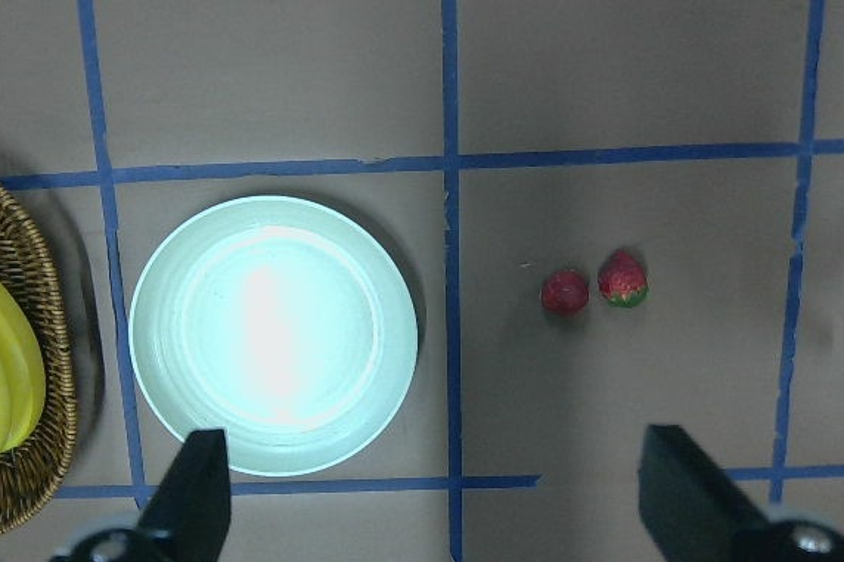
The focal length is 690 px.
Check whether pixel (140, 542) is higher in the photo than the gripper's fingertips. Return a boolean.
False.

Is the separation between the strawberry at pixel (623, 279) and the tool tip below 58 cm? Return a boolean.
True

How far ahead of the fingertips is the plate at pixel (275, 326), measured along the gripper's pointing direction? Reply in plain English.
In the pointing direction, the distance still to close between the jaws and the plate at pixel (275, 326) is 0.320 m.

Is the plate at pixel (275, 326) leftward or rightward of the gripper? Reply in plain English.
Compared with the jaws, the plate at pixel (275, 326) is off to the left.

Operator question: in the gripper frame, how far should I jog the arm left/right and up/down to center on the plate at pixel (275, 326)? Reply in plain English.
To center the plate at pixel (275, 326) on the tool axis, the gripper moves 0.095 m to the left and 0.061 m down.

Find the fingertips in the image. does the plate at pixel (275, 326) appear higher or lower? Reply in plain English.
The plate at pixel (275, 326) is higher in the image.

